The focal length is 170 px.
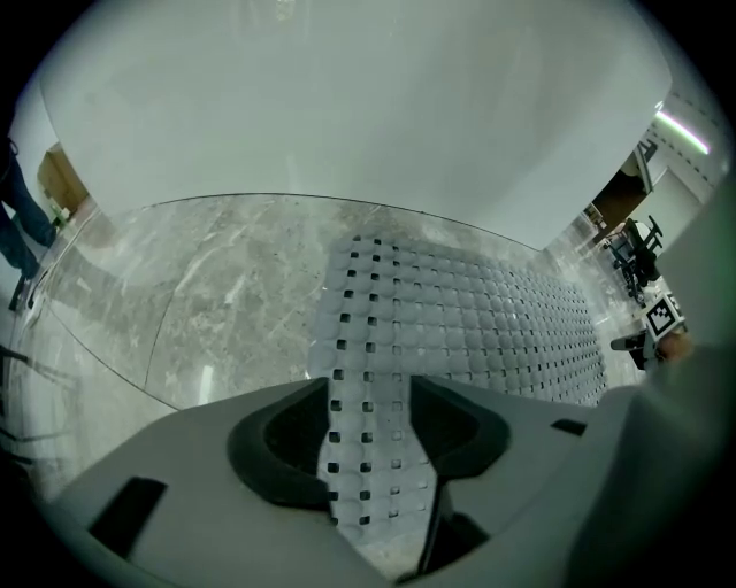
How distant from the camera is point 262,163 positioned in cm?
21.4

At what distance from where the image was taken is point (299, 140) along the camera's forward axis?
0.626 feet

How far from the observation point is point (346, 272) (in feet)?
0.68

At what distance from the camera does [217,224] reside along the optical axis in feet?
0.71

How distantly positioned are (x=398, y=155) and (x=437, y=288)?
20.2 cm

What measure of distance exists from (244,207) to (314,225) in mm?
141

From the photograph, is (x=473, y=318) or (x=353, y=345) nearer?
(x=353, y=345)

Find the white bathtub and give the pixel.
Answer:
[346,103]

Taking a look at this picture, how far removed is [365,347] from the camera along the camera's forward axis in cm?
17.0

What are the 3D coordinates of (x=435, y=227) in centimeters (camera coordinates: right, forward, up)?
(11.7, 28.4, 11.6)

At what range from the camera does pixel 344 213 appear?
0.26 meters

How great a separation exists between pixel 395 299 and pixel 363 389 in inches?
4.10

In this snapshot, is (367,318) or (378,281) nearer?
(367,318)

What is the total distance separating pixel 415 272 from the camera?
0.22 meters

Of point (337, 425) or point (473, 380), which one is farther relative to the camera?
point (473, 380)

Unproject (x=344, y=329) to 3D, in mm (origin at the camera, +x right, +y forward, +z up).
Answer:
(-25, 176, -37)

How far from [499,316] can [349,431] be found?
0.24 meters

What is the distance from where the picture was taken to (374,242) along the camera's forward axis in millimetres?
240
